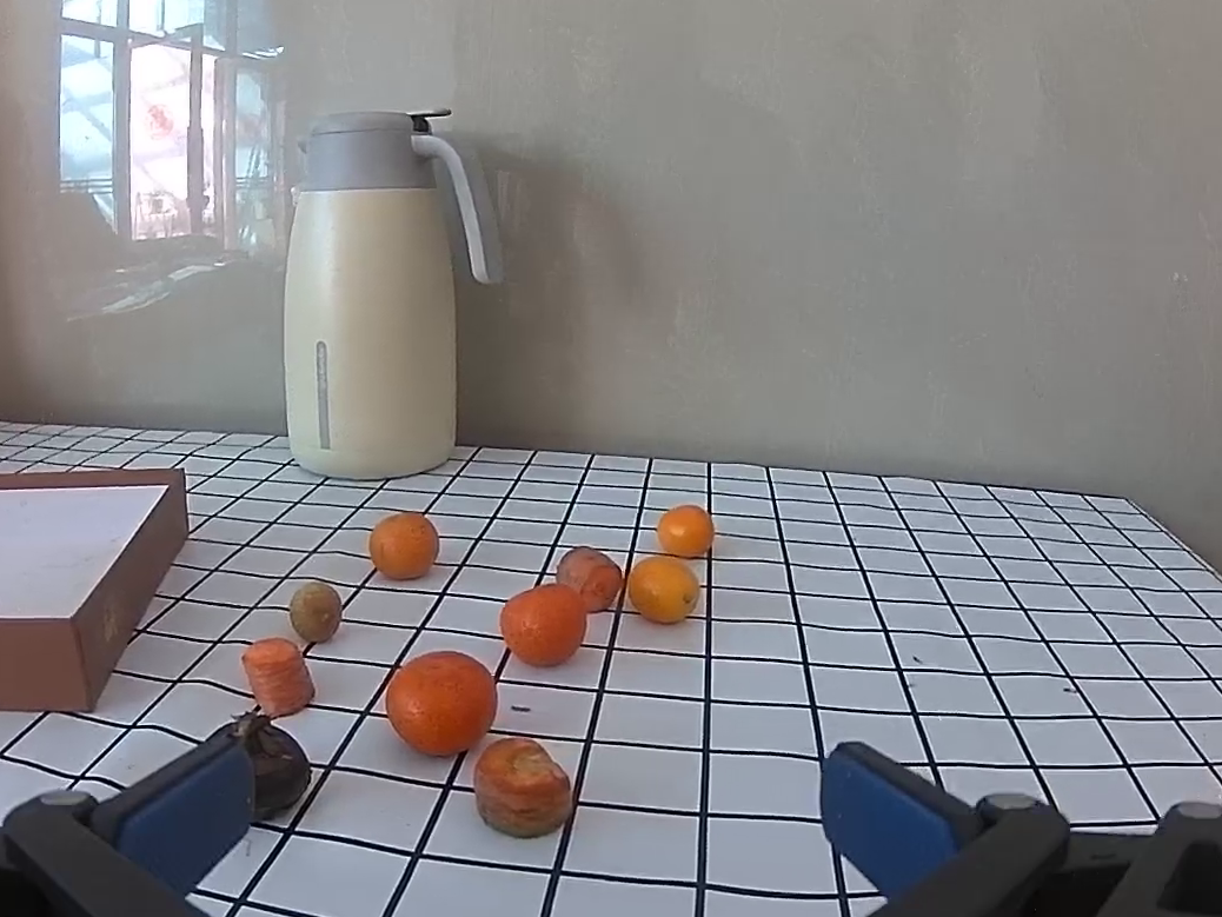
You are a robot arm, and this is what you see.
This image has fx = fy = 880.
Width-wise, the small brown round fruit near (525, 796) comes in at 1.3 inches.
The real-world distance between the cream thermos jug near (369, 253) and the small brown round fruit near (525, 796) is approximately 17.2 inches.
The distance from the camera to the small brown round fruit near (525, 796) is 11.2 inches.
